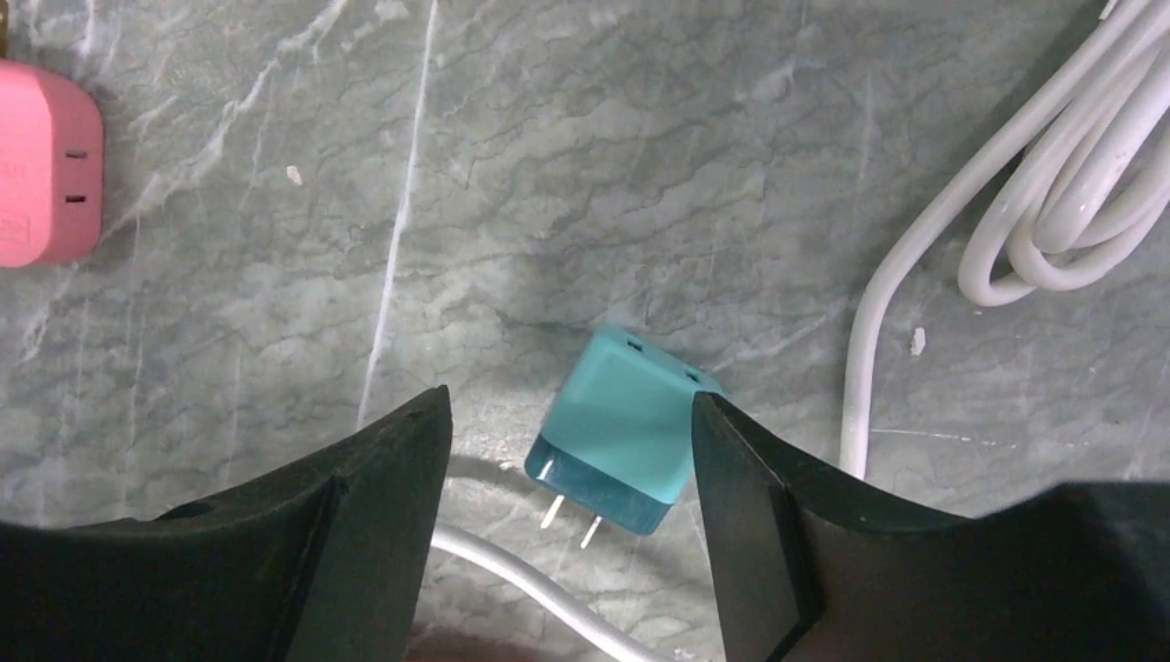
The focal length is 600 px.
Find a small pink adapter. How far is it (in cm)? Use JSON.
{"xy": [39, 166], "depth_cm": 16.3}
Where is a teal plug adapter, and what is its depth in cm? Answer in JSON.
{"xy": [616, 447], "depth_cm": 15.8}
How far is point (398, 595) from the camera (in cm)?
11.1
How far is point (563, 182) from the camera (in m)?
0.17
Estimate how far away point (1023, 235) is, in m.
0.15
